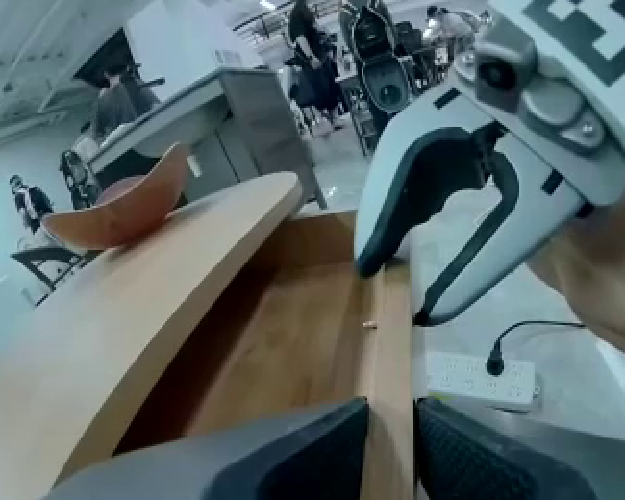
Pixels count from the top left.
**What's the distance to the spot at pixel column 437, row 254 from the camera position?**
~35.0 in

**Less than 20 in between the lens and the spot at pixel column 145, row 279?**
yep

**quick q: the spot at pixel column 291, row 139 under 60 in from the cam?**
yep

